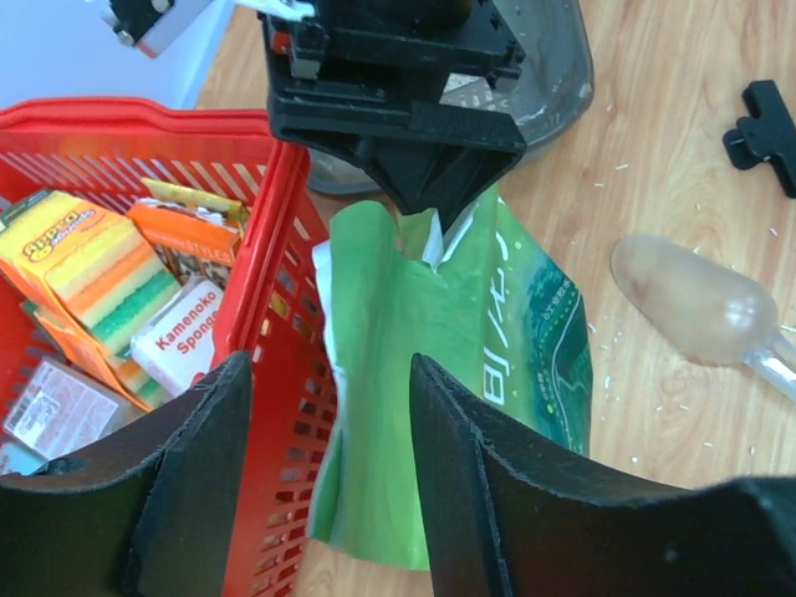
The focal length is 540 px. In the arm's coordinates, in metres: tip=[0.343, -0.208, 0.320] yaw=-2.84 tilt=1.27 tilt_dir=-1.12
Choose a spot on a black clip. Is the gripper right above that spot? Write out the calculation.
Black clip: pixel (761, 139)
Spot straight below the gripper: (491, 451)
Error right in the image ≈ 0.218 m
Error up in the image ≈ 0.218 m
Image right, in the arm's axes = (cos(yaw), sin(yaw)) = (cos(-2.84), sin(-2.84)) = (-0.955, -0.297)
Image up, in the arm's axes = (-sin(yaw), cos(yaw)) = (0.297, -0.955)
Move = error right * image right + error up * image up = 0.218 * (-0.955, -0.297) + 0.218 * (0.297, -0.955) = (-0.143, -0.273) m
Goal = tip + move = (0.343, -0.208) + (-0.143, -0.273) = (0.200, -0.481) m
Length of the move = sqrt((-0.143)^2 + (-0.273)^2) = 0.308 m
Lined up (within 0.02 m)? 0.308 >= 0.02, so no
